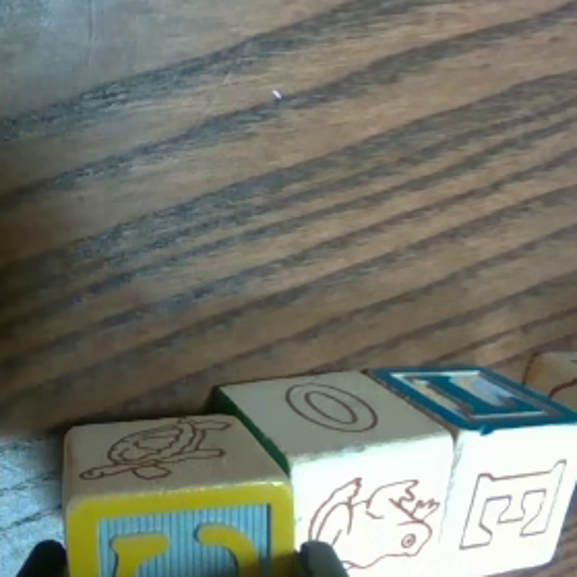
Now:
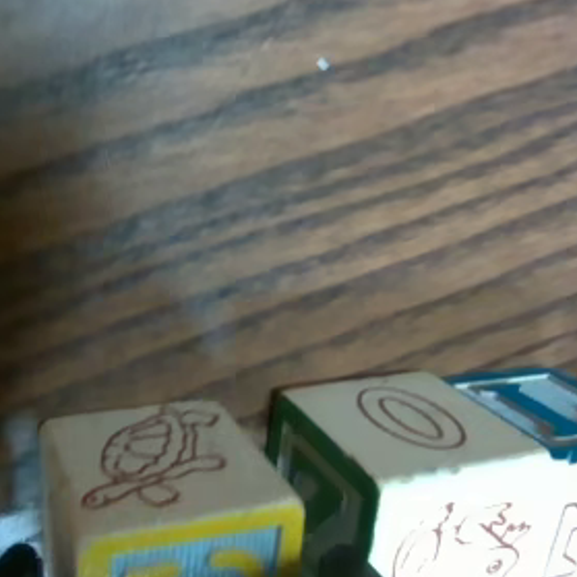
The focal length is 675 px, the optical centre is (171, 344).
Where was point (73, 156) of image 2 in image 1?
[64, 174]
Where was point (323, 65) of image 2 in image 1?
[278, 94]
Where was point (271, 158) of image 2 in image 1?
[236, 174]
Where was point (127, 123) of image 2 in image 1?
[109, 145]
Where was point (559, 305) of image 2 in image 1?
[503, 303]
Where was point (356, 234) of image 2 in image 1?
[314, 240]
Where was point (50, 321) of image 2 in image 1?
[46, 319]
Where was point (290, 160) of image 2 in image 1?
[252, 176]
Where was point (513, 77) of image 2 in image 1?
[447, 102]
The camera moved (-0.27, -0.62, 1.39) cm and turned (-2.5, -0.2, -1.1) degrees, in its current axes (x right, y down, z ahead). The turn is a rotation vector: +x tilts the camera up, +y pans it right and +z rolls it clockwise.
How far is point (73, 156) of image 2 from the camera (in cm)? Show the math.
Same point in image 1: (64, 174)
Lens distortion: small
Without the rotation = (64, 174) rotated by (2.5, 0.2, 1.1) degrees = (69, 140)
Parallax in y = 140 - 156 = -16 px
Pixels from centre = 140 - 344 = -204 px
Depth = (focal length * move down - pixels from centre * move ahead) / parallax = (675 * (-0.62) - (-204) * 1.39) / (-16) = (-418.5 - (-283.56)) / (-16) = -134.94 / (-16) = 8.4 cm
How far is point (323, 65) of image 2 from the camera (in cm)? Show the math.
Same point in image 1: (278, 94)
Lens distortion: small
Without the rotation = (278, 94) rotated by (2.5, 0.2, 1.1) degrees = (287, 62)
Parallax in x = 287 - 323 = -36 px
Pixels from centre = 287 - 171 = 116 px
Depth = (focal length * move right - pixels from centre * move ahead) / parallax = (675 * (-0.27) - 116 * 1.39) / (-36) = (-182.25 - 161.24) / (-36) = -343.49 / (-36) = 9.5 cm
